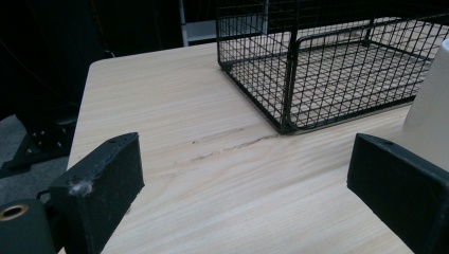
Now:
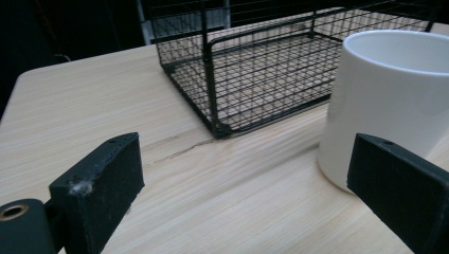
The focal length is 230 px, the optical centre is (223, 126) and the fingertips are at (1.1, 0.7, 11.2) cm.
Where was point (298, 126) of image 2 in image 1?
[363, 129]
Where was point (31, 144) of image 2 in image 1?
[107, 125]
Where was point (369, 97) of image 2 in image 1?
out of view
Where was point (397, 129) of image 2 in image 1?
out of view
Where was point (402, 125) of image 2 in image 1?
out of view
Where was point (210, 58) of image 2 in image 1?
[296, 55]
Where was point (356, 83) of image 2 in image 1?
out of view
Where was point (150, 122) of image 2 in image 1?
[215, 113]
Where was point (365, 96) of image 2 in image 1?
out of view
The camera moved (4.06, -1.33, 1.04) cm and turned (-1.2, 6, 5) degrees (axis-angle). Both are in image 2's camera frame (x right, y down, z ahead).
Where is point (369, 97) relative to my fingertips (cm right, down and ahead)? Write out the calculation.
In image 1: out of view, so can't triangulate
Estimated depth ≈ 12.5 cm
Right of the camera = (x - centre x) * depth / focal length = (369 - 223) * 12.5 / 230 = 7.9 cm
Down from the camera = (y - centre y) * depth / focal length = (97 - 126) * 12.5 / 230 = -1.6 cm
From the fingertips = (right, down, depth) - fingertips = (7.9, -1.6, 12.5) - (1.1, 0.7, 11.2) = (6.8, -2.3, 1.3) cm
Between the fingers? no
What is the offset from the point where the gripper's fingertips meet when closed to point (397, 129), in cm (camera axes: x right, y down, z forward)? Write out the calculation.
In image 1: out of view, so can't triangulate
Estimated depth ≈ 12.5 cm
Right of the camera = (x - centre x) * depth / focal length = (397 - 223) * 12.5 / 230 = 9.5 cm
Down from the camera = (y - centre y) * depth / focal length = (129 - 126) * 12.5 / 230 = 0.2 cm
From the fingertips = (right, down, depth) - fingertips = (9.5, 0.2, 12.5) - (1.1, 0.7, 11.2) = (8.4, -0.5, 1.3) cm
Between the fingers? no
